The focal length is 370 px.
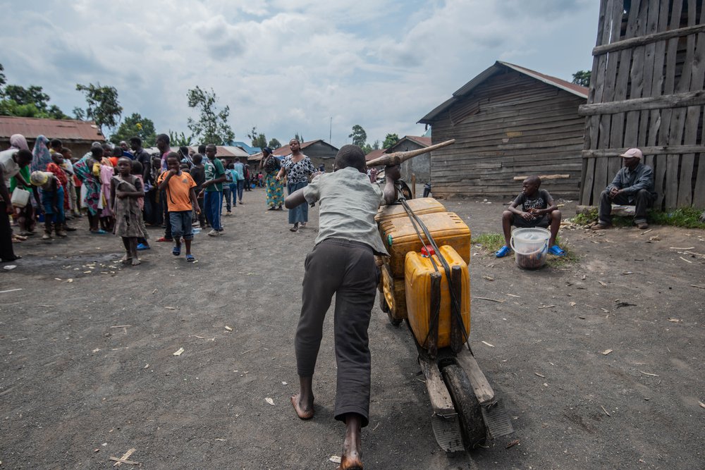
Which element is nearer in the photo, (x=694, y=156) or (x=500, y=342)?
(x=500, y=342)

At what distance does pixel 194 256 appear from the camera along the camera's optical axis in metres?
6.68

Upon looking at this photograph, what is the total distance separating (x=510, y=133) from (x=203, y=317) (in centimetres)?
1313

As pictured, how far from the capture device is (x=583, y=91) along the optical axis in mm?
13133

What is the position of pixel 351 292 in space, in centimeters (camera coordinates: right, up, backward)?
(-1, -35, -226)

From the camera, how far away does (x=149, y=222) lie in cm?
945

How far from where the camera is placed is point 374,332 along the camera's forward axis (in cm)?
379

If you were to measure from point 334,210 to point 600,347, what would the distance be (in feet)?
8.97

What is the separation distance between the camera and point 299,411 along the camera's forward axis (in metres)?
2.51

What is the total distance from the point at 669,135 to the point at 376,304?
6397 millimetres

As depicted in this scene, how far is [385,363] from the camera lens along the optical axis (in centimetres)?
320

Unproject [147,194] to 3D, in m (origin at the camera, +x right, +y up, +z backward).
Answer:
(-5.04, 0.99, -9.19)

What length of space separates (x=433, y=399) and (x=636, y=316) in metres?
3.00

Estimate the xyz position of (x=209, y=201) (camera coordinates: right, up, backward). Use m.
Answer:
(-3.24, 0.75, -8.47)

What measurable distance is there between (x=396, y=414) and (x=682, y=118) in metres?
7.60

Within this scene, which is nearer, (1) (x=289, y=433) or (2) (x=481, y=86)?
(1) (x=289, y=433)

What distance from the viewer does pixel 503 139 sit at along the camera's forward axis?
14055 mm

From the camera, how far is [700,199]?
21.4 feet

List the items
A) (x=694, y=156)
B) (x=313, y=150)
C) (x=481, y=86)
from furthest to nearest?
1. (x=313, y=150)
2. (x=481, y=86)
3. (x=694, y=156)

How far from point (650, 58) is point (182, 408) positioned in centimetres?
912

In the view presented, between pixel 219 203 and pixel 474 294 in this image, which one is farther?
pixel 219 203

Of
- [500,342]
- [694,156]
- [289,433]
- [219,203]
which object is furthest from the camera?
[219,203]

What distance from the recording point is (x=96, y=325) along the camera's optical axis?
12.7 ft
